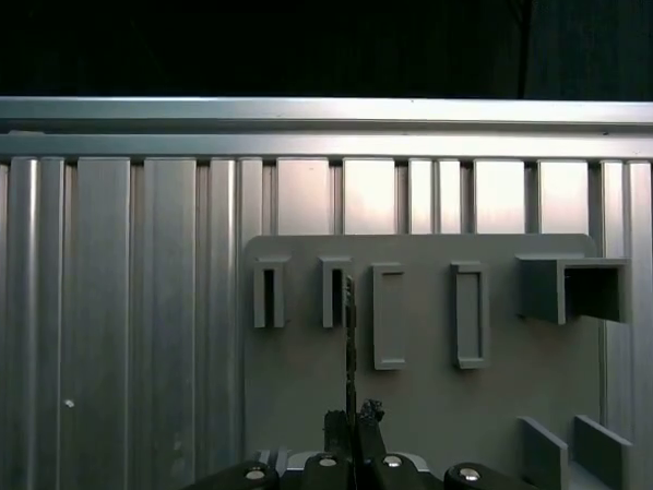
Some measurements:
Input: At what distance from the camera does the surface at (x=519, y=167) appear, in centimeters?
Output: 26.2
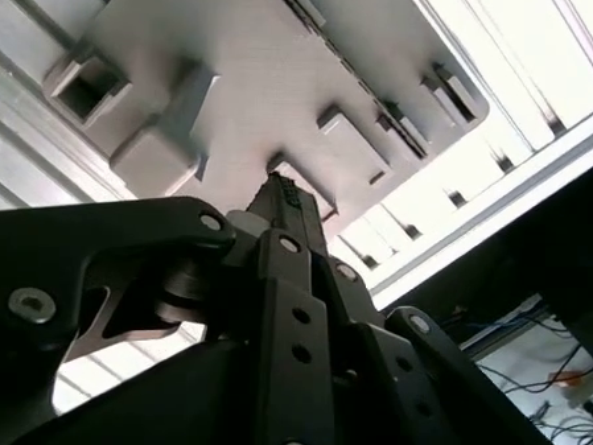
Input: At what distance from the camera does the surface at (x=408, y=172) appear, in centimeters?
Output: 37.0
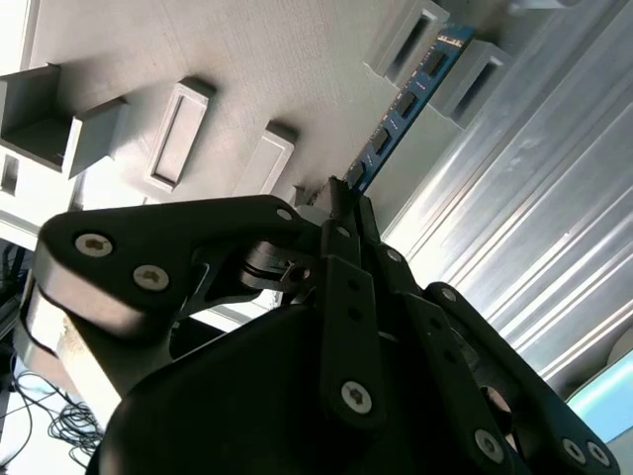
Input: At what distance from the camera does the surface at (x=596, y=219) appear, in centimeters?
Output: 23.6
